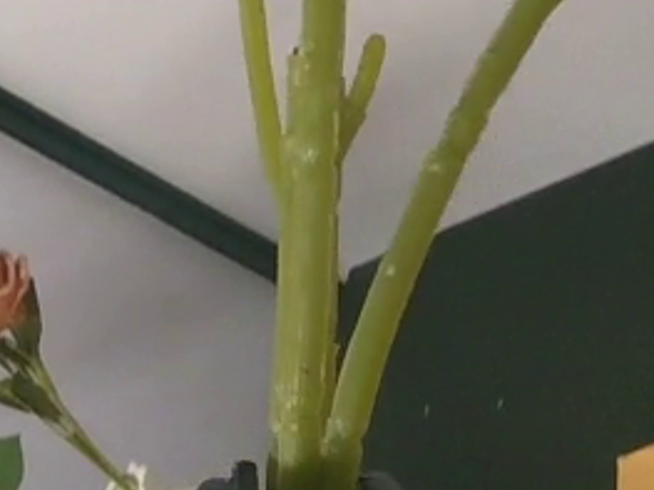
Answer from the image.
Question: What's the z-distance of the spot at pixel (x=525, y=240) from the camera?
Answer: about 30.3 inches

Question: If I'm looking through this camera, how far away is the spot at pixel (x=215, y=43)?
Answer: about 29.0 inches

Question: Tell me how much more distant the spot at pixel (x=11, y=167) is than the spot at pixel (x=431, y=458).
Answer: about 6.3 inches

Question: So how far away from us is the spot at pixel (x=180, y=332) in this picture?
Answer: about 37.3 inches

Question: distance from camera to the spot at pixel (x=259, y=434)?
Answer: about 38.0 inches

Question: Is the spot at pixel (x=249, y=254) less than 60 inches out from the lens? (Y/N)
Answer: Y

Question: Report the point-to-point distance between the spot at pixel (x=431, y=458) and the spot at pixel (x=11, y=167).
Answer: about 18.3 inches

